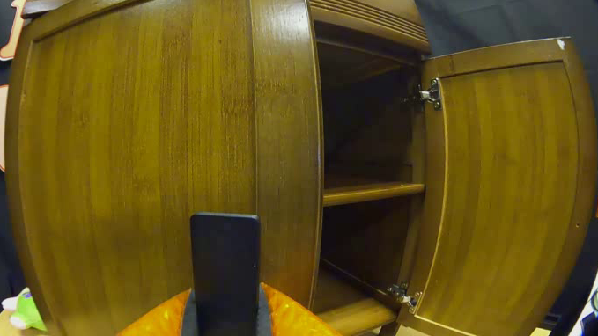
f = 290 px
- depth at point 99,329: 0.175 meters
- point 211,47 distance to camera: 0.156 meters
- camera-to-point 215,302 distance: 0.113 meters
- point 2,212 observed depth: 0.466 meters
- sensor-to-point 254,258 distance: 0.117 meters
- lens-to-point 159,71 distance: 0.156 meters
